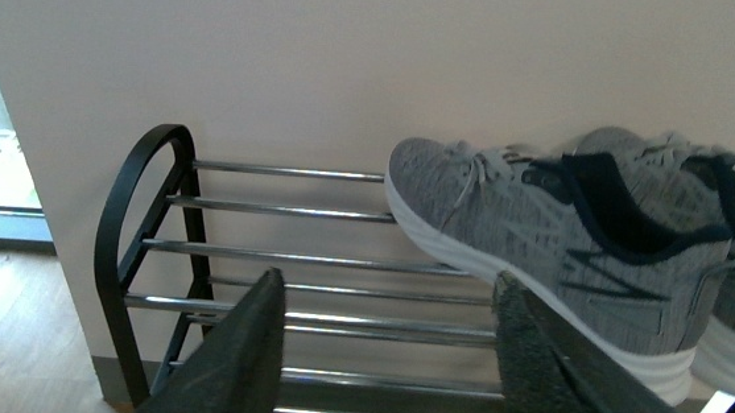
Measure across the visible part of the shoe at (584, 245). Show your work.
True size ≈ 23.8 cm
Opposite edges: (411, 138), (706, 320)
Apparent size = √((706 − 411)² + (320 − 138)²) = 347 px
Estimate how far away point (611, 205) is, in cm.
32.4
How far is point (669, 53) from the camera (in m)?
0.467
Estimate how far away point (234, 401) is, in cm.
6.7
